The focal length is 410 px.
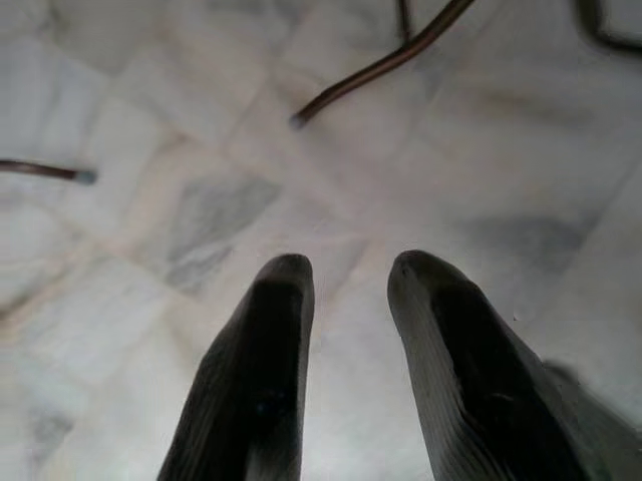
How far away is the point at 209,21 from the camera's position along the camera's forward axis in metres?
0.829

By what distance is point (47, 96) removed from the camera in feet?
2.811

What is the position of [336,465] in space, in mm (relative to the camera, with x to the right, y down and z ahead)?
(21, 355, 646)

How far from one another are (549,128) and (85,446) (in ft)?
3.470

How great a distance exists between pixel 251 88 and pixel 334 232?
13.36 inches

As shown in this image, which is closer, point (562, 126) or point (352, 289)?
point (352, 289)

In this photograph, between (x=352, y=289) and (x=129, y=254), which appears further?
(x=129, y=254)

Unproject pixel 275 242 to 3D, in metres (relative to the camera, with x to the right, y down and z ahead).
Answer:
(-0.085, 0.002, 0.727)

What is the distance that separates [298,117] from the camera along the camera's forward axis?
0.750 m

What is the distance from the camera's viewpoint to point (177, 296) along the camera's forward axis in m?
0.753

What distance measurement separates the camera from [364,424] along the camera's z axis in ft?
2.128

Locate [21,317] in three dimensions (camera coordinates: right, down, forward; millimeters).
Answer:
(-599, 151, 812)

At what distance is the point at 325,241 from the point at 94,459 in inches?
22.81

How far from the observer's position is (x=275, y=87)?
0.796m

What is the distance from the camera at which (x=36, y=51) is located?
873 millimetres

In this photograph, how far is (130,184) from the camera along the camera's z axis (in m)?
0.809

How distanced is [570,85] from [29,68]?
3.657 ft

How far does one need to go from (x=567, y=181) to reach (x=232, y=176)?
62.3cm

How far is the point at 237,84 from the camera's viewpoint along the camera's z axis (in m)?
0.807

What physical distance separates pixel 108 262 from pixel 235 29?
1.722ft
